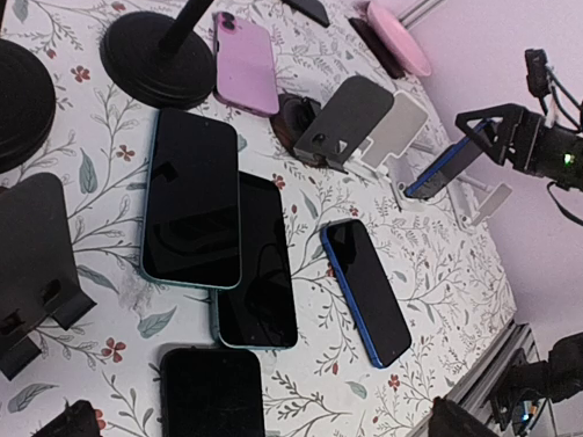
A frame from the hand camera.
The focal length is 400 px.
Estimate how far from the lens the blue-edged black phone at (348, 244) is. -> About 38.0 cm from the camera.
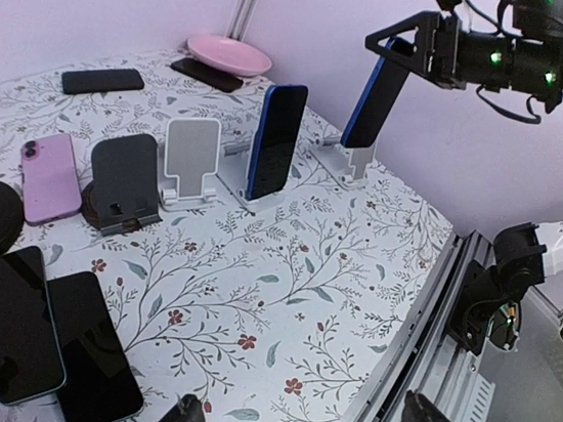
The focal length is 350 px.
Estimate how far from the lens the white phone stand at (188, 184) is. -> About 38.7 cm from the camera.
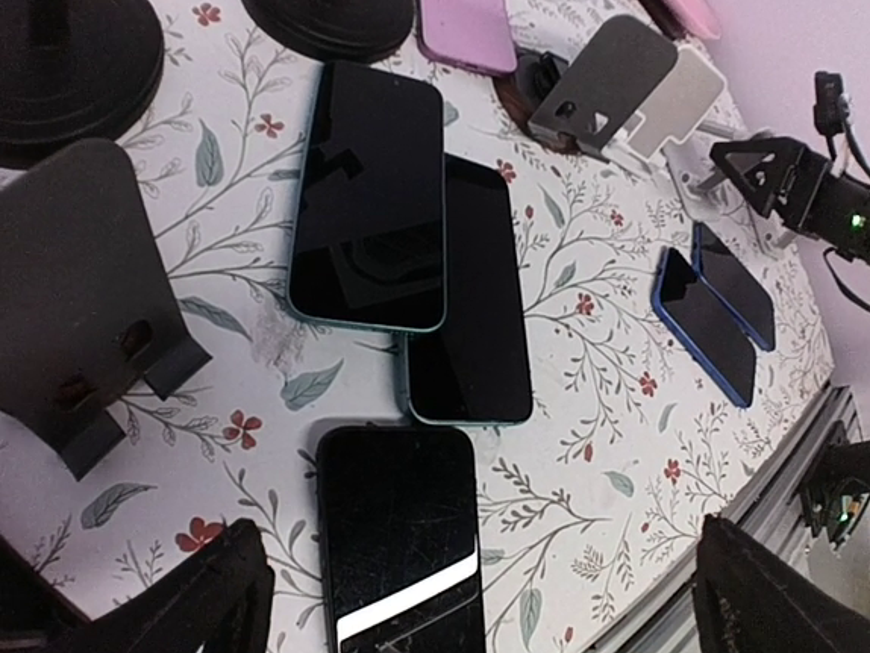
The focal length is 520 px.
Estimate how far from the lens the black folding stand at (93, 323) is. -> About 12.3 cm from the camera.
